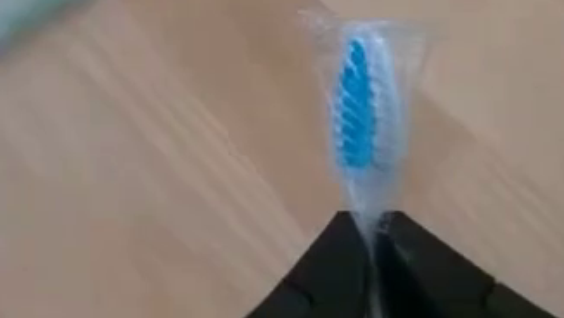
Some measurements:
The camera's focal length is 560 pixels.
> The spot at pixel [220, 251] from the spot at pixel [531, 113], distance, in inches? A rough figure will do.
My estimate is 4 in.
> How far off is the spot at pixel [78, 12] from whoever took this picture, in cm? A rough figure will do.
Estimated at 21 cm.
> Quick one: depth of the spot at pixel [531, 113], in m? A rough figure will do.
Estimated at 0.14 m.
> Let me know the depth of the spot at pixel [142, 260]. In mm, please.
That's 160 mm.
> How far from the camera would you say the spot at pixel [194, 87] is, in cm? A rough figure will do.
About 18 cm.
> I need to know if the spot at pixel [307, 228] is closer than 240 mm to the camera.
Yes
